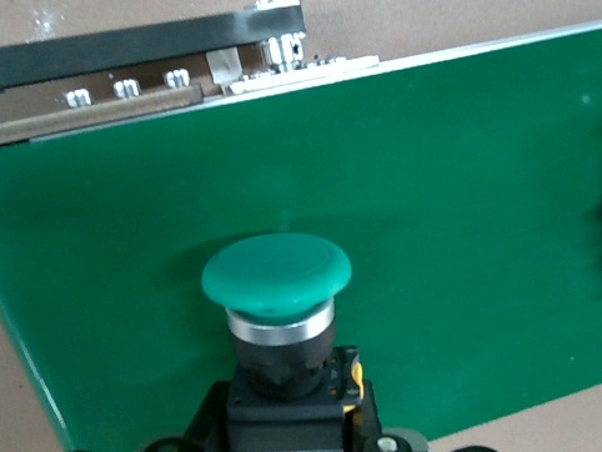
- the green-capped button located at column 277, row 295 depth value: 4.6 in
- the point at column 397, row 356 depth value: 7.0 in
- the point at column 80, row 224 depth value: 5.7 in
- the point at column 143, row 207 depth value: 5.8 in
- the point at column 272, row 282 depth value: 4.7 in
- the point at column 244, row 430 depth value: 5.1 in
